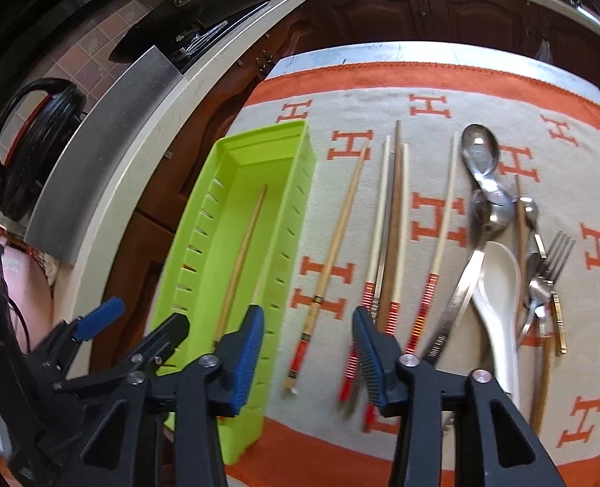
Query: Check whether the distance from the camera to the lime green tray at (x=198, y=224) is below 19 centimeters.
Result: no
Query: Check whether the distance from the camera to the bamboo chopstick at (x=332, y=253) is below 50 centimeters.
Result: yes
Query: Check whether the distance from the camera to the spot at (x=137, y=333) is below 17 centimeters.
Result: no
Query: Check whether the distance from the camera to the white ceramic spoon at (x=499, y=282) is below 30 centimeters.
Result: yes
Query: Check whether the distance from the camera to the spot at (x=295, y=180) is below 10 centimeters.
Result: no
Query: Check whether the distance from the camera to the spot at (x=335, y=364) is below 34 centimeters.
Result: yes
